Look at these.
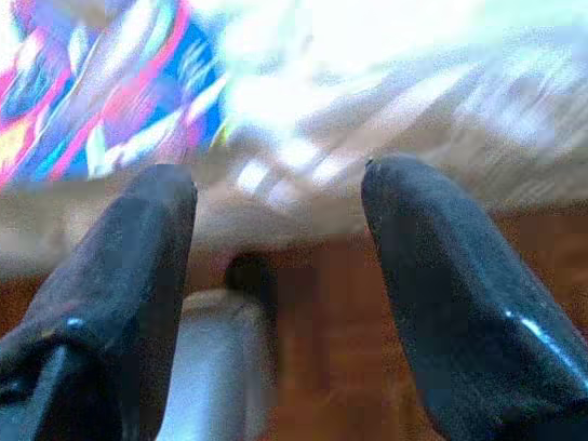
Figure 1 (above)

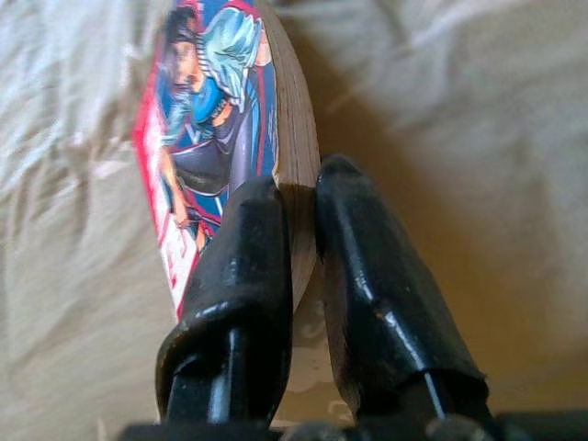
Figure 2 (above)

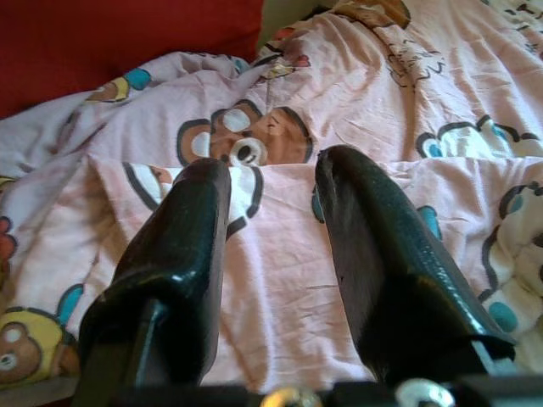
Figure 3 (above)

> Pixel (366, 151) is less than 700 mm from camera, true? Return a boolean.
true
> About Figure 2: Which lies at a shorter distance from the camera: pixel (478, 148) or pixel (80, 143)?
pixel (478, 148)
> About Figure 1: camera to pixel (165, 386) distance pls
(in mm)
approx. 72 mm
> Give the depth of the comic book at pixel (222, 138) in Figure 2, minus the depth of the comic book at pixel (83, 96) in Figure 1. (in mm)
-78 mm
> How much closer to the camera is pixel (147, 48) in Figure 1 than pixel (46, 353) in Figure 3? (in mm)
46 mm
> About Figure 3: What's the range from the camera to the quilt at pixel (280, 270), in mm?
approx. 329 mm
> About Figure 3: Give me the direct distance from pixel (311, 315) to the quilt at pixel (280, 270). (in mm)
approx. 51 mm
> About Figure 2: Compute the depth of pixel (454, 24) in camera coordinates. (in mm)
approx. 170 mm
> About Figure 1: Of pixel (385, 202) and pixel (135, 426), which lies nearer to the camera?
pixel (135, 426)
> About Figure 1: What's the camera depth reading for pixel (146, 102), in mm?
approx. 230 mm
